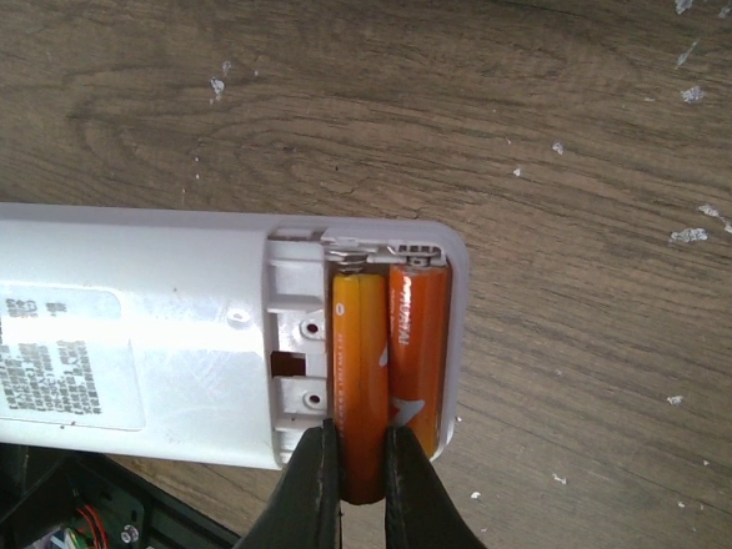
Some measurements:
Q1. Depth to the spot at pixel 404,167, please.
A1. about 28.9 cm

Q2. Is the spot at pixel 607,136 further away from the camera than the spot at pixel 48,76? True or false?
A2. false

Q3. What is the depth value of the spot at pixel 310,220?
A3. about 9.4 cm

Q4. How much is the distance from the spot at pixel 607,136 to the spot at pixel 421,194?
A4. about 10.2 cm

Q5. What is the Euclidean distance between the spot at pixel 404,167 and the spot at pixel 73,141?
A5. about 28.6 cm

Q6. What's the z-distance of the spot at pixel 421,194 from the camera?
A6. about 28.7 cm

